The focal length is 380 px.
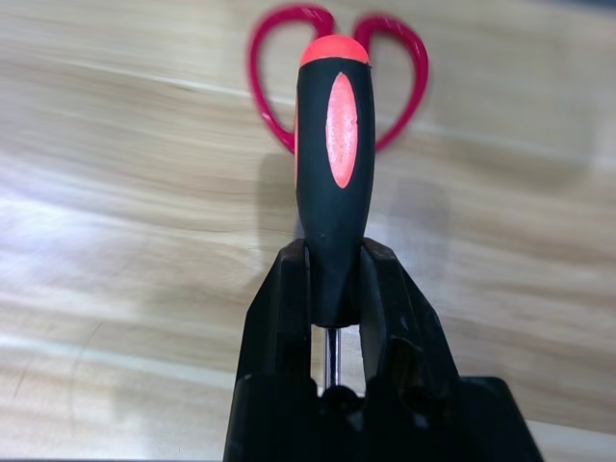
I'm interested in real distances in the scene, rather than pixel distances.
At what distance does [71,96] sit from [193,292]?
0.119 meters

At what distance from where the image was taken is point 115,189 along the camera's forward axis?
182 mm

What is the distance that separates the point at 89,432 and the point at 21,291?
0.070 metres

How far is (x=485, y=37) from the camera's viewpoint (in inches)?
8.28

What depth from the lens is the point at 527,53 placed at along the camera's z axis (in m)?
0.209

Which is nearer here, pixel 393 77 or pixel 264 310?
pixel 264 310

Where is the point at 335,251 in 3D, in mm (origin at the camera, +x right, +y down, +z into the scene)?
(8, 6, 112)

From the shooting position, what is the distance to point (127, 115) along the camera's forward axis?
0.190m

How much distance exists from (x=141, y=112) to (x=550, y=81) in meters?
0.219

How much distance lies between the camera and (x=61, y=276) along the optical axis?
171mm

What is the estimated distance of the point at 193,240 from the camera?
178 millimetres

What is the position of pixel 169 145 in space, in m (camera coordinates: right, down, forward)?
(-0.068, -0.043, 0.187)

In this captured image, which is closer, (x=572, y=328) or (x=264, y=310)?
(x=264, y=310)

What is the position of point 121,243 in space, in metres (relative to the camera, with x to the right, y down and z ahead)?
(-0.086, 0.005, 0.176)

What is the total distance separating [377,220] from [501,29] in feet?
0.443

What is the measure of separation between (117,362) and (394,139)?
0.167 m

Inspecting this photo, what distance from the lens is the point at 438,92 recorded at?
0.661 ft

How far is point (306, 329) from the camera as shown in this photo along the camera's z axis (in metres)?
0.084

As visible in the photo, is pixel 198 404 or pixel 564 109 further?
pixel 564 109

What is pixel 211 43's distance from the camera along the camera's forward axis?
0.200m

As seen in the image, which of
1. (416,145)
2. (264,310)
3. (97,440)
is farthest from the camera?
(416,145)

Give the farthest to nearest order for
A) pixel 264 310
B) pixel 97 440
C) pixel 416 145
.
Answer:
pixel 416 145
pixel 97 440
pixel 264 310

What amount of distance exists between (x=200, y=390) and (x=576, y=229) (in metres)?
0.195
